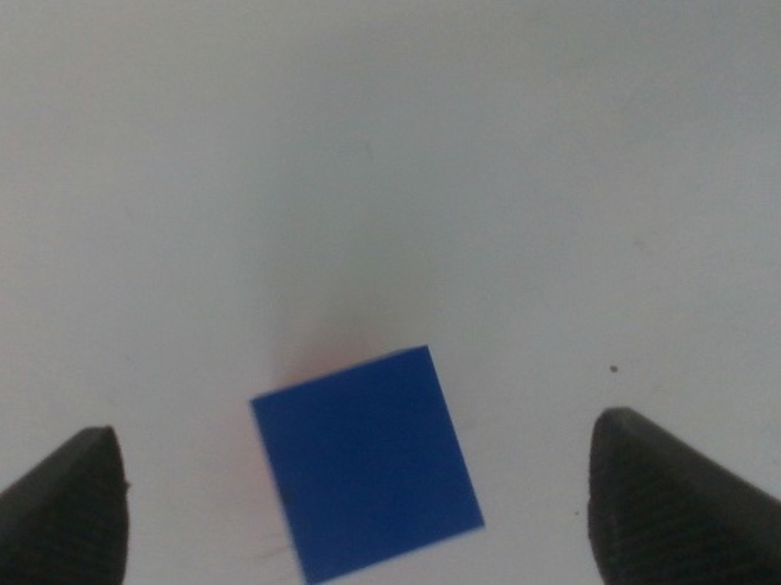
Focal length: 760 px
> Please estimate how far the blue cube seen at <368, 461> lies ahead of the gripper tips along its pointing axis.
~10.0 cm
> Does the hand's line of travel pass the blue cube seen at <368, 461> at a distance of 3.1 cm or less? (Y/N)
N
